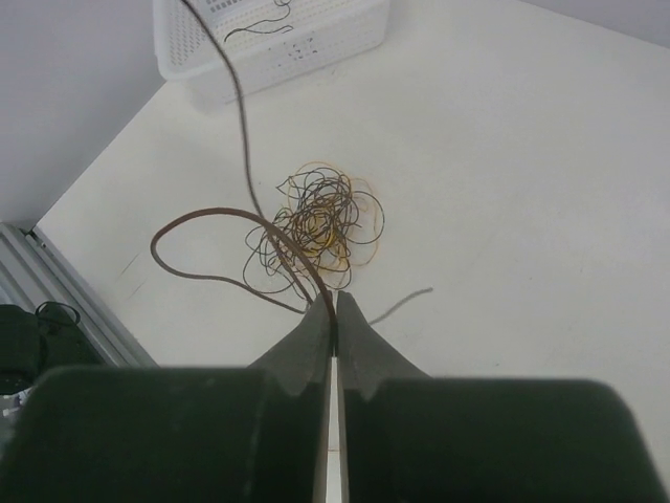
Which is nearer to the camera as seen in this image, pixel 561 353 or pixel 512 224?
pixel 561 353

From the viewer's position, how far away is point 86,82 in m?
0.679

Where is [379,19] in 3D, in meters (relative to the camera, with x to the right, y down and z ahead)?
(0.056, -0.315, 0.550)

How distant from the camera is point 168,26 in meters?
0.613

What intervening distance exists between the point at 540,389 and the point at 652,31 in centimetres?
67.3

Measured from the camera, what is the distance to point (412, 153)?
55.0 centimetres

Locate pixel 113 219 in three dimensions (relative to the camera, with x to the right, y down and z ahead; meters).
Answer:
(-0.351, -0.051, 0.632)

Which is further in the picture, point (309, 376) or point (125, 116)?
point (125, 116)

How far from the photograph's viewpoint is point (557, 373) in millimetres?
427

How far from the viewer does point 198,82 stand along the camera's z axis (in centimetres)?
57.5

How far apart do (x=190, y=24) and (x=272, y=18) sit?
13.9 cm

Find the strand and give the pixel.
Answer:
(243, 136)

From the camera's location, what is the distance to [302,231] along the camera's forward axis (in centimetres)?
53.5

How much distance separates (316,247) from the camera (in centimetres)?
53.0

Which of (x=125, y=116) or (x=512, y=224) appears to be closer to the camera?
(x=512, y=224)

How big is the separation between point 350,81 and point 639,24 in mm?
376

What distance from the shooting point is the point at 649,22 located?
0.503 meters

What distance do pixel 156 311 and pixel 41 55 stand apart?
1.419 ft
